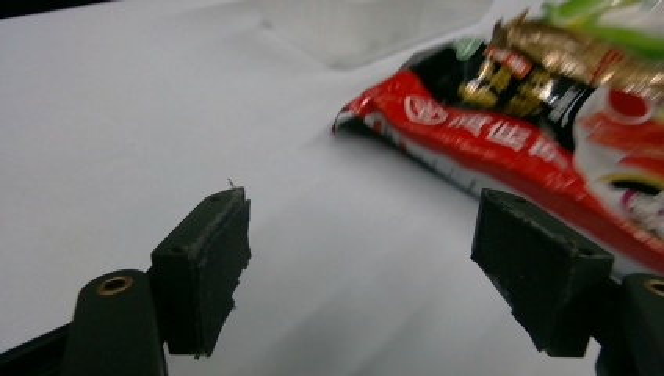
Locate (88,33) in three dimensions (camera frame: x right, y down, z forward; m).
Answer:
(-0.225, -0.143, 0.312)

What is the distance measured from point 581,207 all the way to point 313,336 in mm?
142

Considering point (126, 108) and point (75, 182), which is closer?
point (75, 182)

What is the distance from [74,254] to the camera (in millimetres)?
152

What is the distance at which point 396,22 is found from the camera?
300 millimetres

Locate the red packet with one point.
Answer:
(500, 133)

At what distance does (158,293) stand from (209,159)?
0.15 metres

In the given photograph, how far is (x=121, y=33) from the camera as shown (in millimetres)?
319

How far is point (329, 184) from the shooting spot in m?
0.20

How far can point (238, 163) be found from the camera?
20.9 centimetres

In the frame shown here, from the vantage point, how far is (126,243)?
0.525ft

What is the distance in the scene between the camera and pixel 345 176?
8.37 inches

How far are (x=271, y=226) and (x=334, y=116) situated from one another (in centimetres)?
11.4

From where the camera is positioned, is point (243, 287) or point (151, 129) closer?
point (243, 287)

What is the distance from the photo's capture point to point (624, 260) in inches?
6.10

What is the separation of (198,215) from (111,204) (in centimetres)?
12.6

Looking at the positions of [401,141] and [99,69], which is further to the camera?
[99,69]

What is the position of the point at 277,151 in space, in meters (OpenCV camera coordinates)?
(-0.035, -0.024, 0.222)
